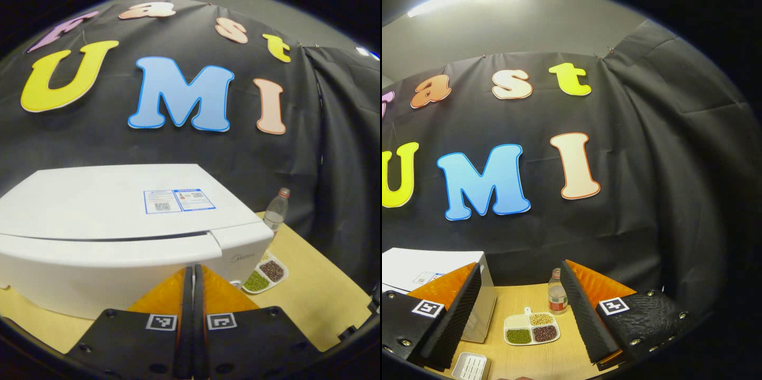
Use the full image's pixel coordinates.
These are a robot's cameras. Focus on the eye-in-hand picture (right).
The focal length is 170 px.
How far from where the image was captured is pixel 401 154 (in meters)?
0.417

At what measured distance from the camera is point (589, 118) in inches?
28.15

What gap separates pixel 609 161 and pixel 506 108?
509mm

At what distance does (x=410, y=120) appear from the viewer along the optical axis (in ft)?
1.403

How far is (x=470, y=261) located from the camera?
1.218 ft

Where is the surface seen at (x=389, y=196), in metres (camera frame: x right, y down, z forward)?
(-0.752, 0.027, 0.392)

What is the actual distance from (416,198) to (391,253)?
0.291m

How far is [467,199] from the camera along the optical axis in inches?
21.96

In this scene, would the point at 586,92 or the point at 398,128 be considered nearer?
the point at 398,128

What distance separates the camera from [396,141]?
40.3 cm

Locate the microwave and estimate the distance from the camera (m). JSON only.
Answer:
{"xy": [416, 269], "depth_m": 0.260}

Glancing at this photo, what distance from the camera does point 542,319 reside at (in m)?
0.363

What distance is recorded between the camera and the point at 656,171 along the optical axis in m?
0.703

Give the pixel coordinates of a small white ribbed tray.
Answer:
(471, 365)

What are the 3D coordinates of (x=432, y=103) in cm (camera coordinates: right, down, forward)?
(-57.3, -47.0, 46.6)

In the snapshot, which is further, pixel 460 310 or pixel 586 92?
pixel 586 92

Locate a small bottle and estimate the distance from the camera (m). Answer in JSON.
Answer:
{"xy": [556, 298], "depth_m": 0.386}

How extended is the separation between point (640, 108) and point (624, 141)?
0.776 ft

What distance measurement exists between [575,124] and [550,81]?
292mm

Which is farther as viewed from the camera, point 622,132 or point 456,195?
point 622,132
